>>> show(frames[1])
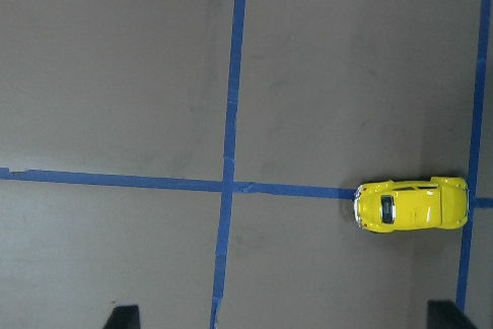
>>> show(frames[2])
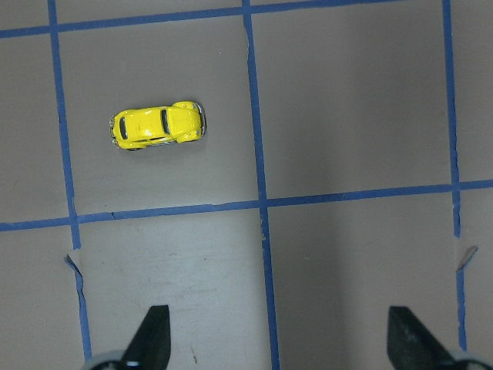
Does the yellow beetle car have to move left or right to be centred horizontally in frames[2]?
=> Right
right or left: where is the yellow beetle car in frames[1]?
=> Right
